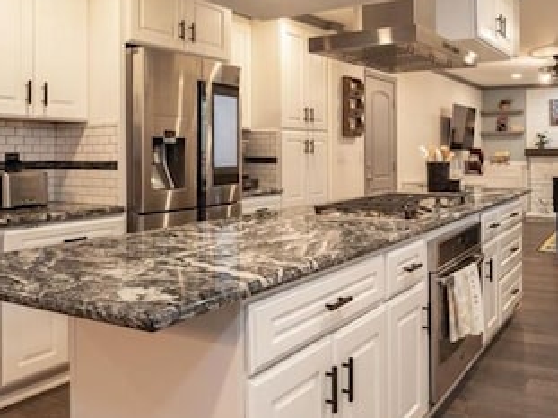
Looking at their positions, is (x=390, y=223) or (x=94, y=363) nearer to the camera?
(x=94, y=363)

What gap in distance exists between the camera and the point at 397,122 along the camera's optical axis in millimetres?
6295

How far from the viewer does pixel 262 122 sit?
4409 millimetres

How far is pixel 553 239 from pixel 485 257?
4835mm

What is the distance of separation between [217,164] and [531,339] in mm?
2363

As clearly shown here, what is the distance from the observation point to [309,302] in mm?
1556

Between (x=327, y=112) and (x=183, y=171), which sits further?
(x=327, y=112)

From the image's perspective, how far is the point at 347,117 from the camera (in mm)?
4955

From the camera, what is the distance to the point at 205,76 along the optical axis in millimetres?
3659

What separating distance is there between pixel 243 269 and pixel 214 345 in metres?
0.19

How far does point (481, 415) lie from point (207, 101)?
2.46 meters

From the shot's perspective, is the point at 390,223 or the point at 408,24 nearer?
the point at 390,223

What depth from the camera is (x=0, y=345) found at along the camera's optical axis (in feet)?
9.60

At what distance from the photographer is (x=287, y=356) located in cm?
149

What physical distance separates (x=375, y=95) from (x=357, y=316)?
13.4 ft

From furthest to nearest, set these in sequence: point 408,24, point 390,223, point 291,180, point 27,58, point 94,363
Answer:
point 291,180 > point 27,58 > point 408,24 > point 390,223 > point 94,363

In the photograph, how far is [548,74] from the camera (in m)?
7.23

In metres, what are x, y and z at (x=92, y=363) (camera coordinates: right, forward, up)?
(-0.49, 1.61, -0.41)

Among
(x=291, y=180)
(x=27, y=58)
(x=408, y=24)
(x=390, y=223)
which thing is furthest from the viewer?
(x=291, y=180)

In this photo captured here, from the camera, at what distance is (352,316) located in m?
1.78

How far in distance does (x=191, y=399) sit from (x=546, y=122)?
9837 millimetres

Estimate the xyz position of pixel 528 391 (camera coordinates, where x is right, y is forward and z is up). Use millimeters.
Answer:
(1275, 2738, -928)

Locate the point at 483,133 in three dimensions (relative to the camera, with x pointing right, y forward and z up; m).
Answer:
(4.00, 10.22, 1.47)
